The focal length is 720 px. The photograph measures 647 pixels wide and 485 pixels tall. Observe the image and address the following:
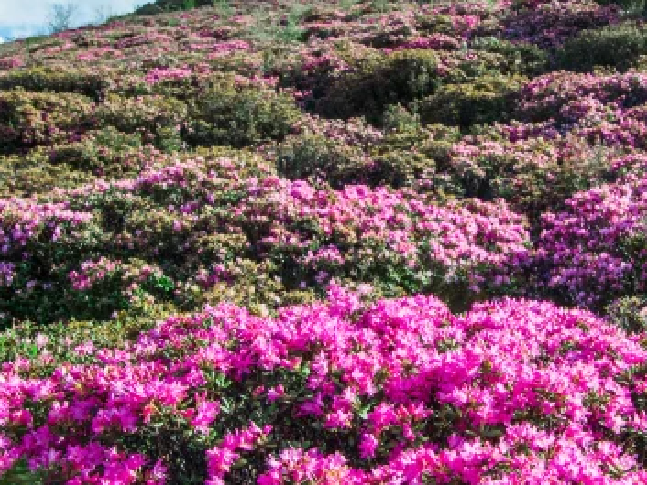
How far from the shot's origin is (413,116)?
37.4 feet

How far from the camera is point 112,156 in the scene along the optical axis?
35.6 ft

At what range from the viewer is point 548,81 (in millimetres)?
12022

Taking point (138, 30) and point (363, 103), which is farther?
point (138, 30)

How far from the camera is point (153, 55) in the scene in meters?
19.3

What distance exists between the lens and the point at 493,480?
2812mm

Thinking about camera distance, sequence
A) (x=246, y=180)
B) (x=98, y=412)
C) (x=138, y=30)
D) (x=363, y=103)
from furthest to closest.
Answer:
(x=138, y=30)
(x=363, y=103)
(x=246, y=180)
(x=98, y=412)

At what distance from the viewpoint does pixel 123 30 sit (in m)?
28.1

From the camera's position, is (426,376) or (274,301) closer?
(426,376)

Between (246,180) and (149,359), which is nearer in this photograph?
(149,359)

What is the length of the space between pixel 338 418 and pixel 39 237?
16.1 ft

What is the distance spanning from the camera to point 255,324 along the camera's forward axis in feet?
13.8

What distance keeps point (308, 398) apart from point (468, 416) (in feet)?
2.56

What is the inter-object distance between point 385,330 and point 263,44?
15.9 m

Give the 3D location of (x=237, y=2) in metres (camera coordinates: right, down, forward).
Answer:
(-3.72, -10.54, 31.57)

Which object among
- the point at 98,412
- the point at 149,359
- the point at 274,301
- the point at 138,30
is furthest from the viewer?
the point at 138,30

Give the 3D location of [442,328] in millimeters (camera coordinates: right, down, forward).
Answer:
(747, 532, 4472)

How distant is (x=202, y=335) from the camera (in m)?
4.34

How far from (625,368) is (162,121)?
32.5ft

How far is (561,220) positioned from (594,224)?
1.13 feet

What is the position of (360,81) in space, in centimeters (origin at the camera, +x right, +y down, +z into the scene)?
(70, -299, 1322)

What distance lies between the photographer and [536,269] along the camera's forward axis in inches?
263

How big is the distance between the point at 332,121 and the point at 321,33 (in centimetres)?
857
